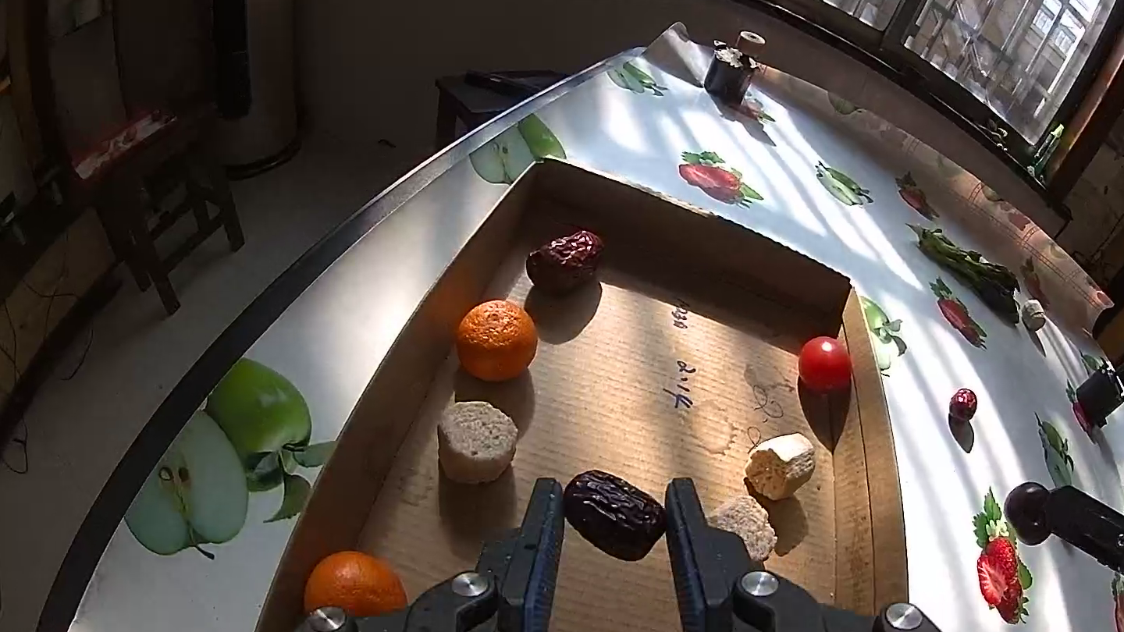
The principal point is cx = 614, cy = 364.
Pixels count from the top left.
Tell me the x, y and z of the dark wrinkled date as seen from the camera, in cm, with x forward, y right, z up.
(11.0, 0.0, -3.8)
